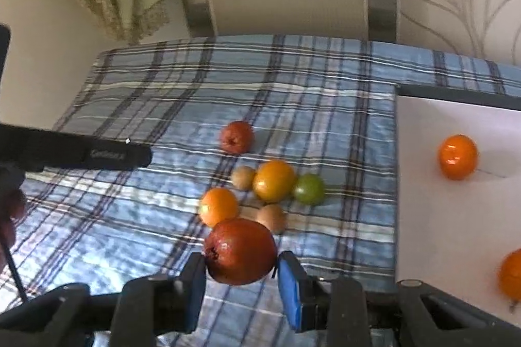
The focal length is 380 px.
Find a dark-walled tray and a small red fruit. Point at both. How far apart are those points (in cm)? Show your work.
Dark-walled tray: at (464, 98), depth ≈ 36.0 cm
Small red fruit: at (237, 136), depth ≈ 38.1 cm
Offset in the image plane ≈ 25.1 cm
Depth offset = 38.1 - 36.0 = 2.1 cm
Straight-line distance = √(offset in the image plane² + depth offset²) = √(25.1² + 2.1²) = 25.2 cm
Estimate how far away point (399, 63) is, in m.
0.48
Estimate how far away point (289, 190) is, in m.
0.32
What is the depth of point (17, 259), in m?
0.30
